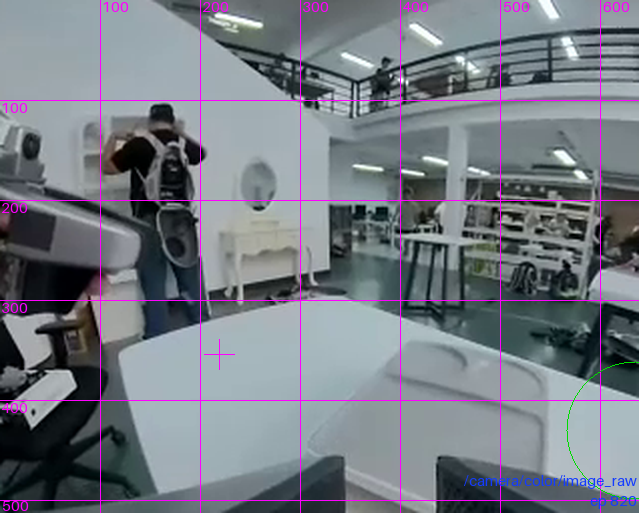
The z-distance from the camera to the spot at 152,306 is 235 cm.
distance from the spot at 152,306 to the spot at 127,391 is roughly 215 cm
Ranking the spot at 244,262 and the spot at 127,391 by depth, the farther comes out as the spot at 244,262.
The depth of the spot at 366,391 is 30 cm.
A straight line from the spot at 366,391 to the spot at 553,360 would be 218 cm long.
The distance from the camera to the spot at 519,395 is 25 cm.
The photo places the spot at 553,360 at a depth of 166 cm.
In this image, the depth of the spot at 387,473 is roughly 19 cm.
